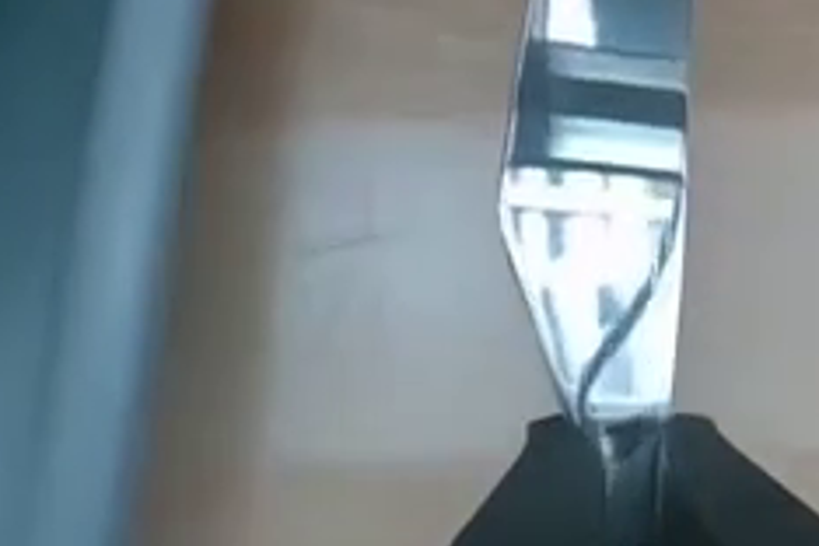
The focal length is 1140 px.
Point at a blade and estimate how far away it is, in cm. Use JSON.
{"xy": [596, 120], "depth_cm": 10.8}
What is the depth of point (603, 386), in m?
0.10
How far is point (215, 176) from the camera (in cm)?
14.8
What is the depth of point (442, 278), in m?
0.14
